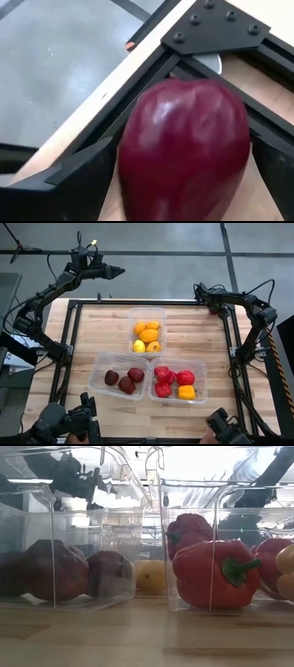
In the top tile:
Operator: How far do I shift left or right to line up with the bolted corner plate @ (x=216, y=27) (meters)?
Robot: right: 0.03
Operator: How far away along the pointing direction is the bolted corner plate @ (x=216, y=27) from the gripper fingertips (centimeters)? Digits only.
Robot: 8
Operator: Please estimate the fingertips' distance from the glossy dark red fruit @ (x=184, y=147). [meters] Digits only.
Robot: 0.02
